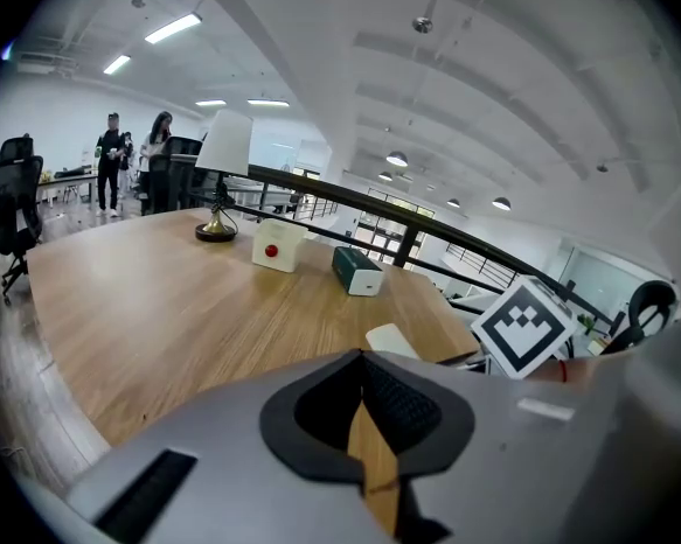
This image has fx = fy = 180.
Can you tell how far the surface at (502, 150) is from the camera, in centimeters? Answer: 257.8 centimeters
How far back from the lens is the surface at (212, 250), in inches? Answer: 17.0 inches
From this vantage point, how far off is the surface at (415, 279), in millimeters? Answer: 696 millimeters
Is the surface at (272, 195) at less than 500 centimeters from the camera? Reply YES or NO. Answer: YES
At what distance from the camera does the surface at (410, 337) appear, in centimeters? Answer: 34.2 centimeters
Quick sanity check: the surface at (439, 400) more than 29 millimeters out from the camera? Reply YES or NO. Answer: YES
